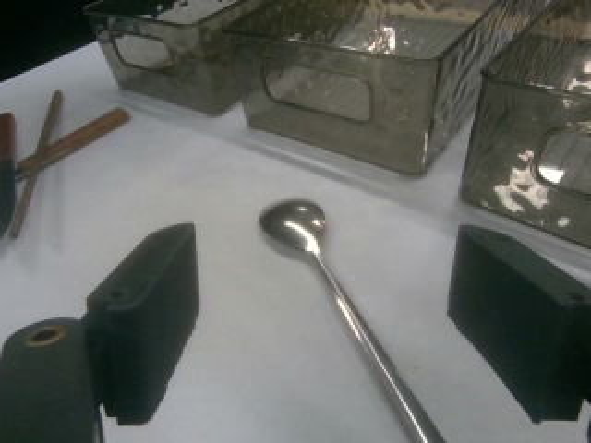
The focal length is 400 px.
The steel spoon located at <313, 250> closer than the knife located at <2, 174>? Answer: yes
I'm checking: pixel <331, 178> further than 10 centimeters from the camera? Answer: yes
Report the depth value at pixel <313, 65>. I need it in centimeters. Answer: Estimated at 24.4 centimeters.
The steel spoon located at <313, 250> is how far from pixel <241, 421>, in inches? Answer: roughly 3.7 inches
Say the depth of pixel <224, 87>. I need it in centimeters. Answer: The depth is 33.3 centimeters.
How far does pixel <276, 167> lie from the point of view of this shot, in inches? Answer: 11.1 inches or so.
